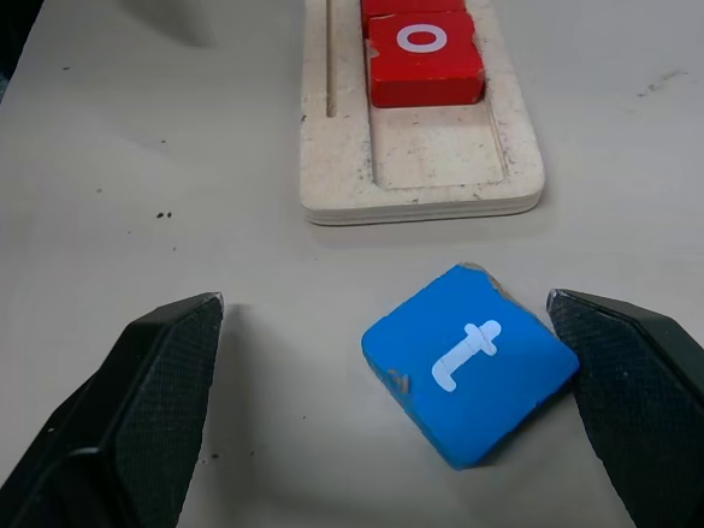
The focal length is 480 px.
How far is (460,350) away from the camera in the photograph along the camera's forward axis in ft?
0.30

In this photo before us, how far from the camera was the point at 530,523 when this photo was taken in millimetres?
86

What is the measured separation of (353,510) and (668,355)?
59 millimetres

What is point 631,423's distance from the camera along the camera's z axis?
0.08m

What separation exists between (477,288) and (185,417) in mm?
60

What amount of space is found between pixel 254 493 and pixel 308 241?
5.7cm

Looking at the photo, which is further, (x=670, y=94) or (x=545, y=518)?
(x=670, y=94)

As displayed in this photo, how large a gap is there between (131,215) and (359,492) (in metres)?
0.09

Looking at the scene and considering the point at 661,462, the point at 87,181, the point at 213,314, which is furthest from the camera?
the point at 87,181

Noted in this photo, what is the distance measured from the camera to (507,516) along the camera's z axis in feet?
0.29

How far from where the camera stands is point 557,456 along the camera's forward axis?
0.09 m

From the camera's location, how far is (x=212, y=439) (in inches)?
3.78

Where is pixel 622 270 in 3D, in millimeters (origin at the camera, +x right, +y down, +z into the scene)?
(63, 1, 111)

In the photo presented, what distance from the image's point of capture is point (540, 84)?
0.14 meters

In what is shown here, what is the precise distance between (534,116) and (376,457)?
0.10 meters

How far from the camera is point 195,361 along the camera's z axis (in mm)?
82

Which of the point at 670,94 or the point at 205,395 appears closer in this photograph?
the point at 205,395

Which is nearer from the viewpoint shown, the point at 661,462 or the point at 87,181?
the point at 661,462

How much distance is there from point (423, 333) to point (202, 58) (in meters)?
0.12

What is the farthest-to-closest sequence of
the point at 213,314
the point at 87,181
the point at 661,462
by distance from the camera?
the point at 87,181 → the point at 213,314 → the point at 661,462

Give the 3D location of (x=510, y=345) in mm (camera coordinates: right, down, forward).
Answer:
(31, 16, 93)

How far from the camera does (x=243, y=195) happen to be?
0.414 ft

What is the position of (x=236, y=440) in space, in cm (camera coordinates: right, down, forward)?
(-2.3, 3.6, 9.6)
